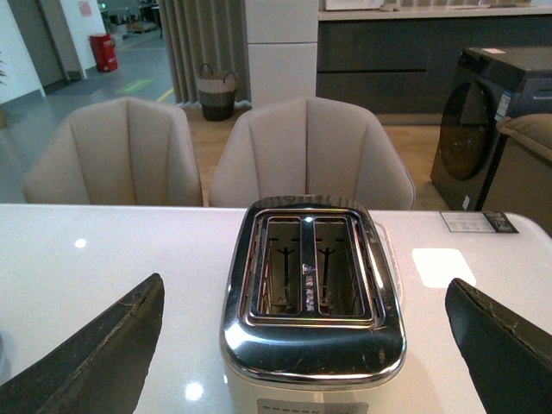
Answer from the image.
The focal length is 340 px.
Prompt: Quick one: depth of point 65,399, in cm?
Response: 6.0 centimetres.

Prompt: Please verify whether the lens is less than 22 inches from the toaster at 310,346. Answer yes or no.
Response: Yes.

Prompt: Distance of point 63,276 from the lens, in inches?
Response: 24.1 inches.

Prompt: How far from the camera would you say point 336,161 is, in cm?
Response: 90.7 centimetres.

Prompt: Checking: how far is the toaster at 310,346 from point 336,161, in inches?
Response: 27.6 inches.

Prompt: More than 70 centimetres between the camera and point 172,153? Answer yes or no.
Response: Yes.

